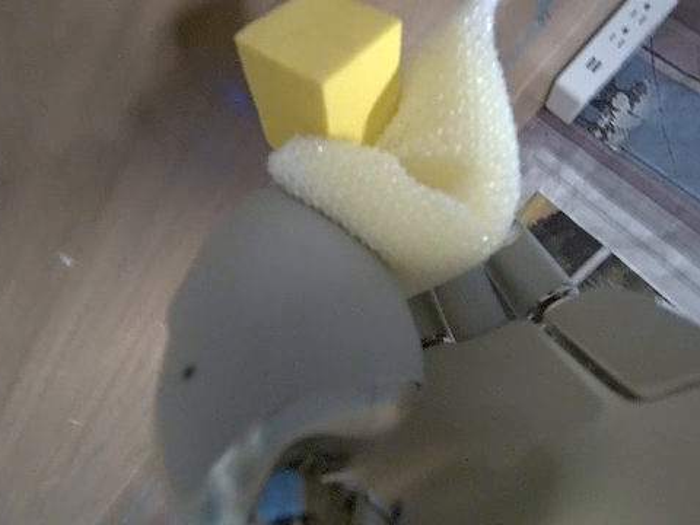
What depth does the camera see point <656, 99> at? 453 mm.
i need the depth for point <126, 366> 183 mm.
Is point <560, 169> nearer to the camera than point <94, 213>, or the other way round? Point <94, 213>.
For point <89, 360> and point <636, 190>, which is farther from the camera? Point <636, 190>.
Calculate the distance from point <94, 213> to point <636, 190>. 613 mm.
Let me check the distance from point <126, 366> to point <560, 169>. 584 mm.
Need depth of point <613, 131> from the camera. 473 mm.
